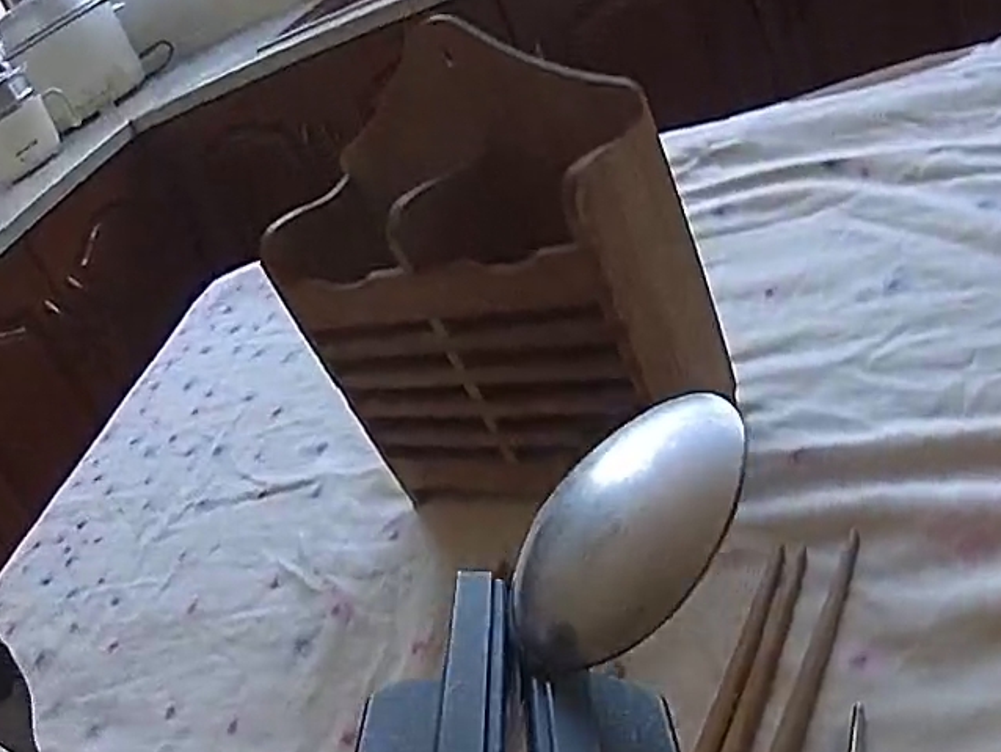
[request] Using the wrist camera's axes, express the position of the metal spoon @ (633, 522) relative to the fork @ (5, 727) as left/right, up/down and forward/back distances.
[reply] 14.4 centimetres to the right, 8.0 centimetres up, 11.1 centimetres back.
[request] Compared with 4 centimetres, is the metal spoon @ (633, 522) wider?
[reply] No.
